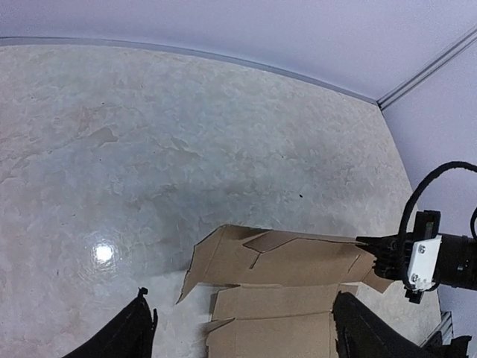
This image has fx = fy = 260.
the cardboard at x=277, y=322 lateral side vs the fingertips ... right
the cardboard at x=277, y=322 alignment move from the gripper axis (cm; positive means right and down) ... 5.4, 24.3
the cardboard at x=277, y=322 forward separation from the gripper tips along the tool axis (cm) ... 14.9
